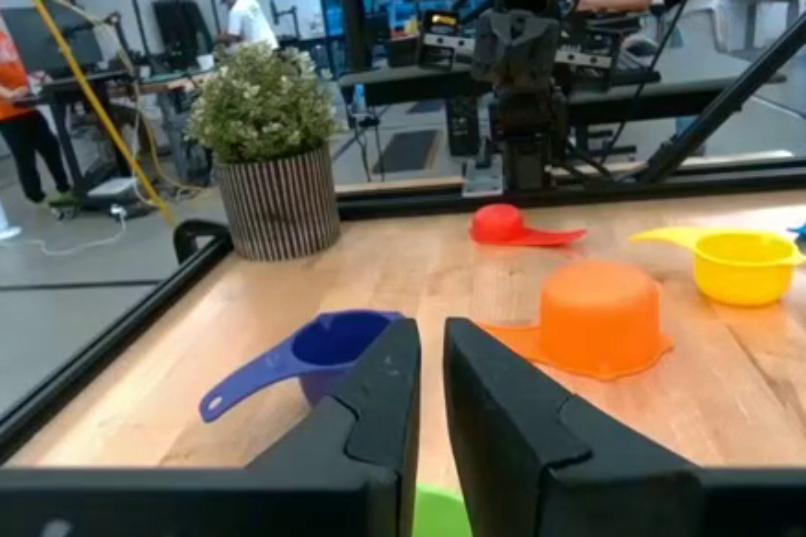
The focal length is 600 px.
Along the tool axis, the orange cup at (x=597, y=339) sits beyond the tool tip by 25 centimeters.
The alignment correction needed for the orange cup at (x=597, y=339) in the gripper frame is 13 centimeters to the right and 14 centimeters down.
